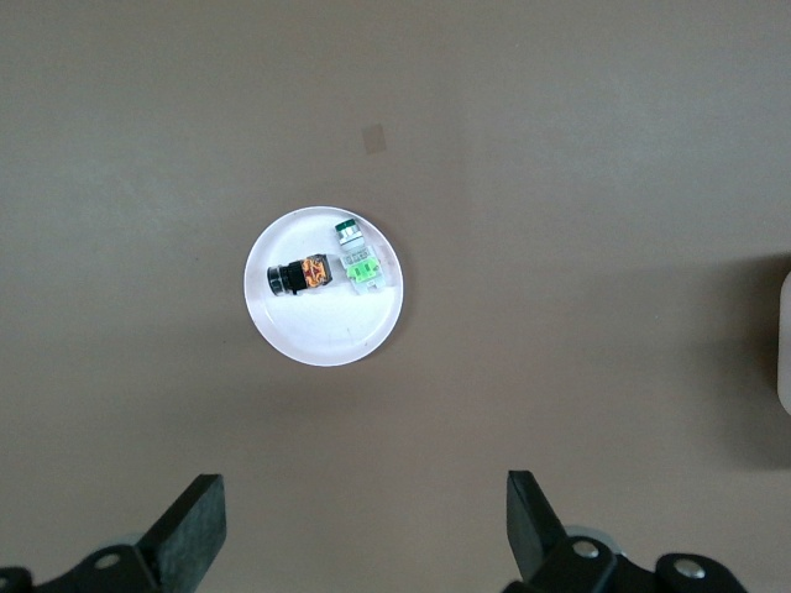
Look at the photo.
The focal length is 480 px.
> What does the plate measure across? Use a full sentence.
The real width of the plate is roughly 18.4 cm.
